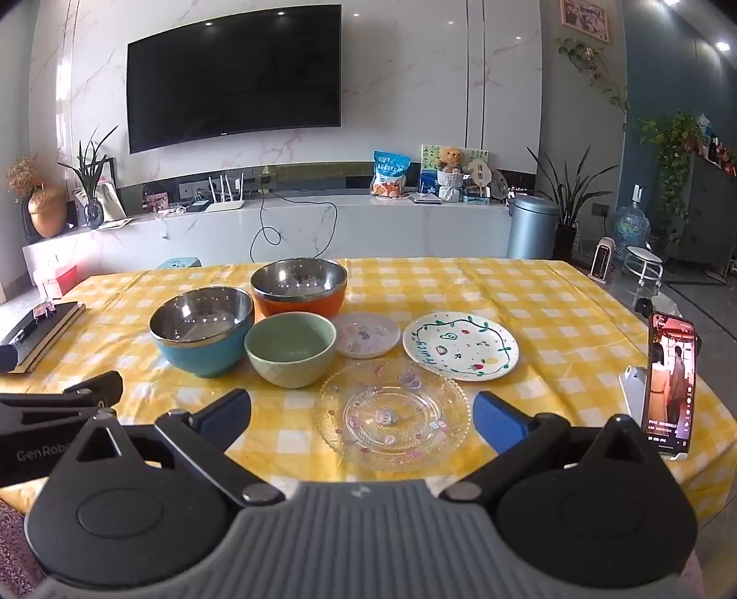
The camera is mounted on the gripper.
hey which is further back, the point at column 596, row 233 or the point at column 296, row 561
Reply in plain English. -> The point at column 596, row 233 is further away.
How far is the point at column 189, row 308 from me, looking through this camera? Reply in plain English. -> Around 0.38 m.
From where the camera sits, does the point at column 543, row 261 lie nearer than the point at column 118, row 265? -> Yes
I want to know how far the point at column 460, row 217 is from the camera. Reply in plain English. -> The point at column 460, row 217 sits about 1.62 m away.
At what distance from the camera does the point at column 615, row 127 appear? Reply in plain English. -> Depth: 1.58 m.
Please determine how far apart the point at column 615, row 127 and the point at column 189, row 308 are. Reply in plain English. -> approx 2.54 m
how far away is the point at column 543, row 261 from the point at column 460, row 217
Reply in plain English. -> roughly 1.01 m
